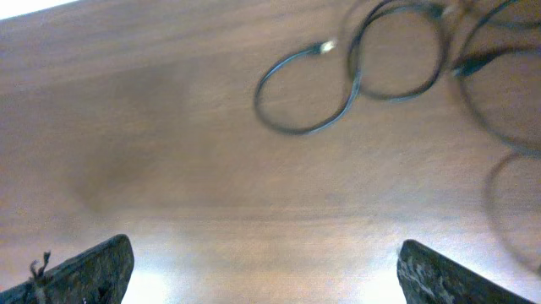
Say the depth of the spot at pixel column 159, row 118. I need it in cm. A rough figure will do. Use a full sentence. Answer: Measured from the camera, the spot at pixel column 159, row 118 is 44 centimeters away.
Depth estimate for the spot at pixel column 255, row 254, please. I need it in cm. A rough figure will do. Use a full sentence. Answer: The spot at pixel column 255, row 254 appears at a camera distance of 39 centimeters.
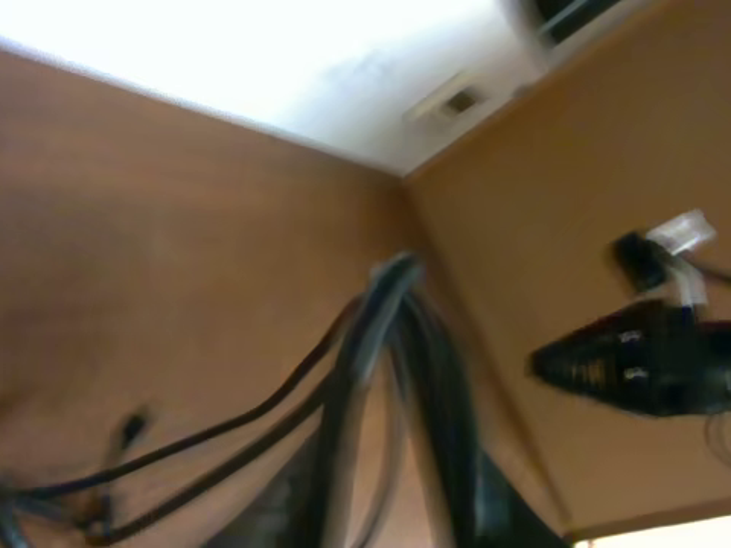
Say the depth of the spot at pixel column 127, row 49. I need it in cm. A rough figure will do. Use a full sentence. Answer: Measured from the camera, the spot at pixel column 127, row 49 is 52 centimeters away.
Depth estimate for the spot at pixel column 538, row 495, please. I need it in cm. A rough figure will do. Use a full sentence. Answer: The spot at pixel column 538, row 495 appears at a camera distance of 88 centimeters.
